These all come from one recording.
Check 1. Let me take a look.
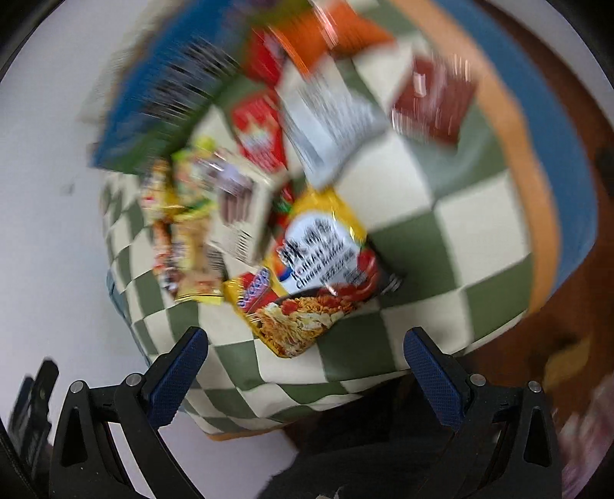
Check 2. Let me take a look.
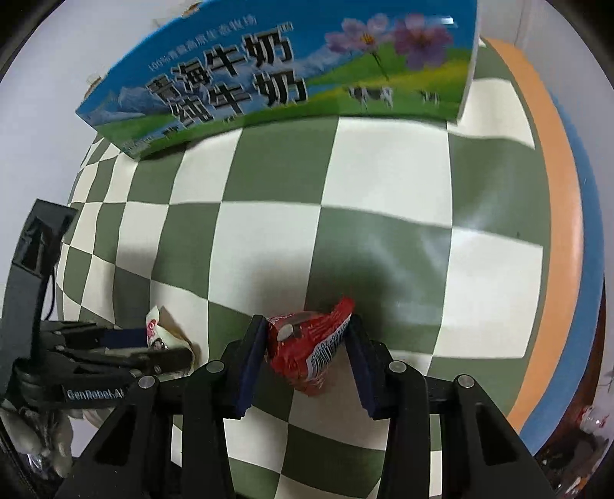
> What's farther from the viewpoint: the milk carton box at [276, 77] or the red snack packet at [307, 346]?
milk carton box
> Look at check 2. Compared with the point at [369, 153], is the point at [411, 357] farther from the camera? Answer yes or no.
No.
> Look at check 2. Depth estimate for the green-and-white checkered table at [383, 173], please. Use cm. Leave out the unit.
15.7
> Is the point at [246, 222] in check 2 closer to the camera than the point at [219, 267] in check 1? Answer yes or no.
Yes.
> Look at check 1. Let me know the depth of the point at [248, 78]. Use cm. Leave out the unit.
21.0
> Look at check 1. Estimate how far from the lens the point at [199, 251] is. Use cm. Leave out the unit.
25.4
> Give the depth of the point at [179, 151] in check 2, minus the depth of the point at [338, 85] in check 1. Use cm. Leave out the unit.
4.9
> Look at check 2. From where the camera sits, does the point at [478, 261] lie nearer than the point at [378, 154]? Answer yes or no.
Yes.
